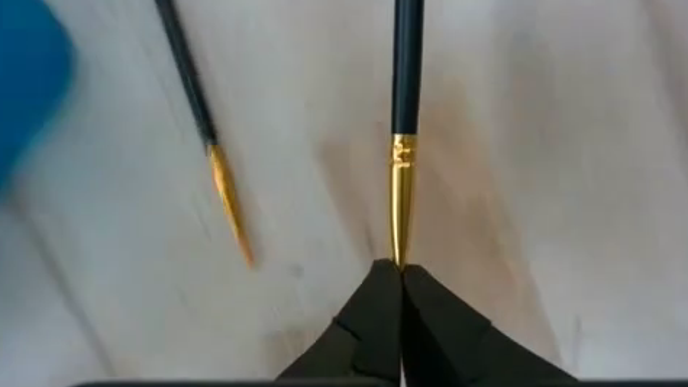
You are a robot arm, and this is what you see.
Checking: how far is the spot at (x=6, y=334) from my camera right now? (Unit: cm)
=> approx. 17.1 cm
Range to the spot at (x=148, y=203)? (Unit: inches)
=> approx. 5.8 in
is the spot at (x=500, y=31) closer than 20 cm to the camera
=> yep
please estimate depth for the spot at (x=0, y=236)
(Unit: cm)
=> approx. 16.2 cm
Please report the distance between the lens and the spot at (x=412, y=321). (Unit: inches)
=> approx. 3.3 in
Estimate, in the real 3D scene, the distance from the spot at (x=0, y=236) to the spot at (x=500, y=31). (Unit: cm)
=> approx. 17.3 cm
